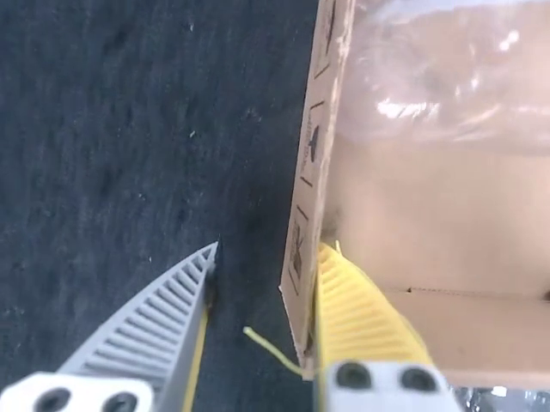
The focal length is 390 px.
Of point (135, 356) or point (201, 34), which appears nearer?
point (135, 356)

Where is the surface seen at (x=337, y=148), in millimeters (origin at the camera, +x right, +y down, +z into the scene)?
(28, -20, 150)

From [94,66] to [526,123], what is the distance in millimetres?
163

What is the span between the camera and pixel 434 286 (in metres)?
0.154

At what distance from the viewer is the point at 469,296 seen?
0.153 metres

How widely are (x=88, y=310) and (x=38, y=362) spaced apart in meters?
0.028

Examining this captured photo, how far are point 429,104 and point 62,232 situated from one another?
146 millimetres

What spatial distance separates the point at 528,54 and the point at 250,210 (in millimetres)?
122

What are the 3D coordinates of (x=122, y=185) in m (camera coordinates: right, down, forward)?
(-0.053, -0.006, 0.144)

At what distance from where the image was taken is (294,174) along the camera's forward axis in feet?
0.487

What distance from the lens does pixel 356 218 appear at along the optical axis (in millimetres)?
150

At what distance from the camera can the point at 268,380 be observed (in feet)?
0.515

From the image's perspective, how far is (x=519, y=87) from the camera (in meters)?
0.151

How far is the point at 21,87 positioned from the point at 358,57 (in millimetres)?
122

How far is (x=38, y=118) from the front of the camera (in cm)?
13.9

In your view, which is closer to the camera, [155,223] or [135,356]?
[135,356]

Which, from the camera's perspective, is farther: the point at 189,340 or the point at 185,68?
the point at 185,68

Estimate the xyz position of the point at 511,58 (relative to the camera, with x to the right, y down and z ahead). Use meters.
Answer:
(0.094, -0.055, 0.149)

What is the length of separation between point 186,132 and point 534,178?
13.9cm

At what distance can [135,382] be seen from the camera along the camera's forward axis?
0.075 meters

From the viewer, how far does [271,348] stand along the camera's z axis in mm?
156
